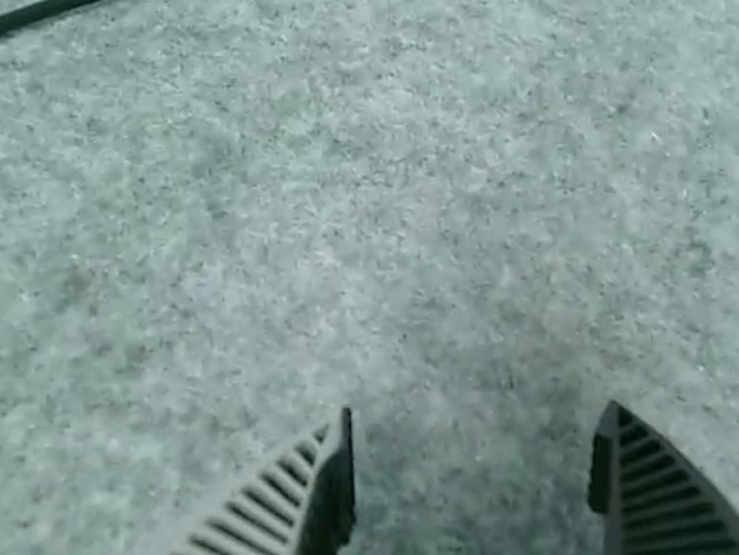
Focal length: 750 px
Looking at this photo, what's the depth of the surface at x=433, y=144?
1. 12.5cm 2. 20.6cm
2.

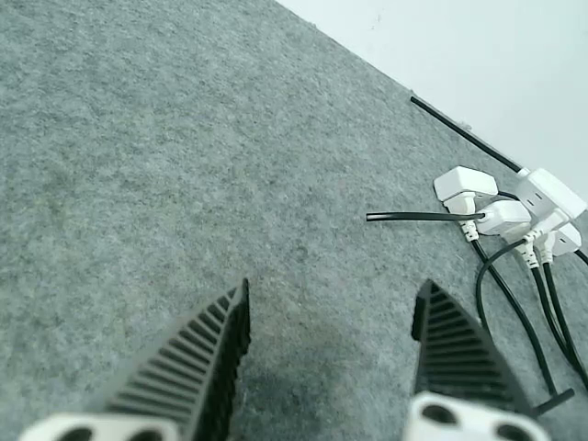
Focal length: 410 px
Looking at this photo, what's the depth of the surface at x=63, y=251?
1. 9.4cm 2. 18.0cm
2.

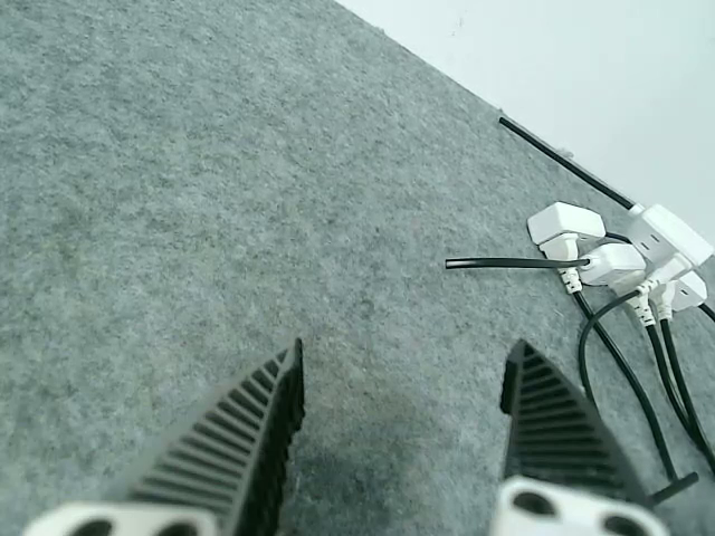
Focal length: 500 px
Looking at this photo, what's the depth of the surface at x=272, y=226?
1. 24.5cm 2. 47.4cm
1.

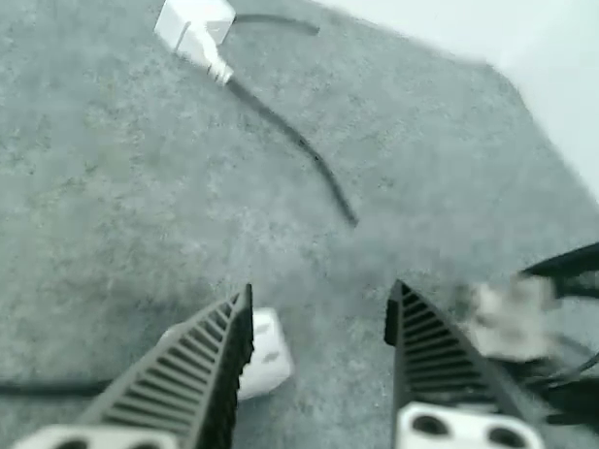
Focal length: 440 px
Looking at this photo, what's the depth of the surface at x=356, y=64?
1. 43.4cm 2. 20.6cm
1.

